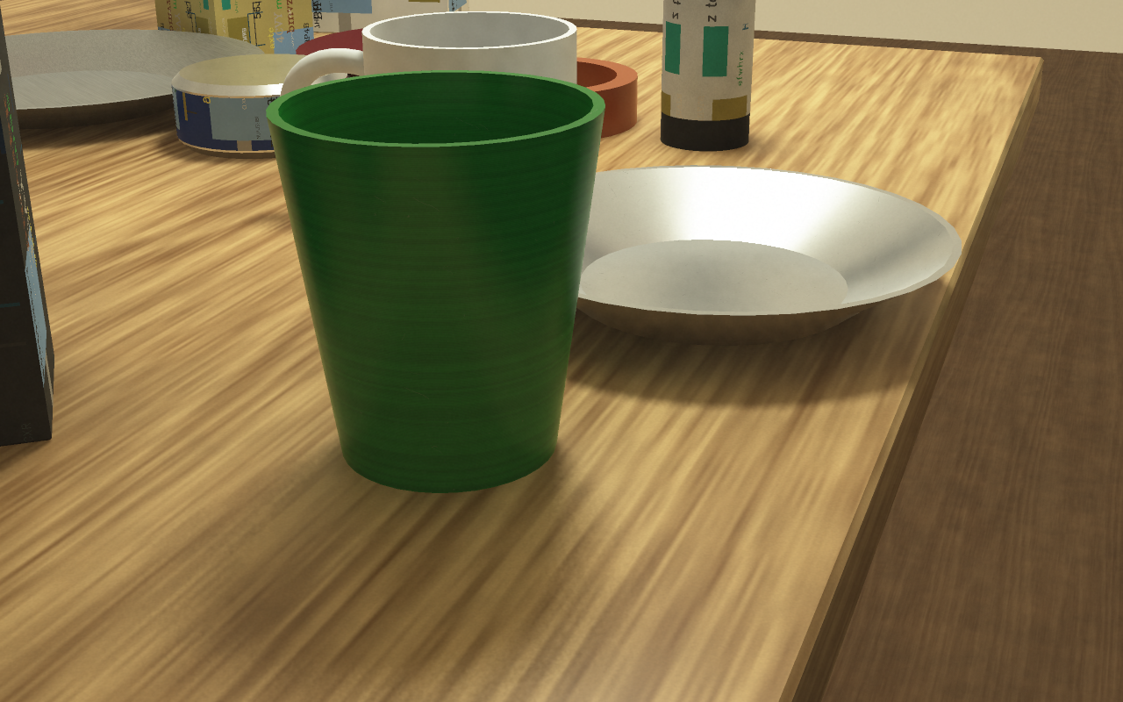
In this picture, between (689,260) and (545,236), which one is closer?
(545,236)

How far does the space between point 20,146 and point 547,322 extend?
0.575ft

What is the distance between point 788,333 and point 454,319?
0.483 ft

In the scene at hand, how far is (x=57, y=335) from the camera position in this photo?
1.526ft

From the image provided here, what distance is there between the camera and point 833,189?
1.787 ft

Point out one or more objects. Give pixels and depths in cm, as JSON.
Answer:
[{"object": "cup", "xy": [441, 262], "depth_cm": 33.1}]

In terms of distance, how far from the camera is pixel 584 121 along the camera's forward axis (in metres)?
0.338

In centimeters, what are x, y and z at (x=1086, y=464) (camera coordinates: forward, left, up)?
(197.0, -73.4, -15.9)

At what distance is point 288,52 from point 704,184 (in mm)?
429

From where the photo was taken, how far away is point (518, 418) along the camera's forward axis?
1.184 ft

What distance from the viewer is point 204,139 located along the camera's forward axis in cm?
66.8

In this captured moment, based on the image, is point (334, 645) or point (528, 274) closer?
point (334, 645)

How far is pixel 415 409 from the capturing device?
1.154 feet

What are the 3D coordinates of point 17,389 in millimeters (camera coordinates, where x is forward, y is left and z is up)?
(385, 149, -10)

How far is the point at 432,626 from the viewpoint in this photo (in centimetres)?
30.8

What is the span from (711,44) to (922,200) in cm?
12.9

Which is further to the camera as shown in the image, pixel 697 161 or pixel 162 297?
pixel 697 161

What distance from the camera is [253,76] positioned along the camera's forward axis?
2.215 ft
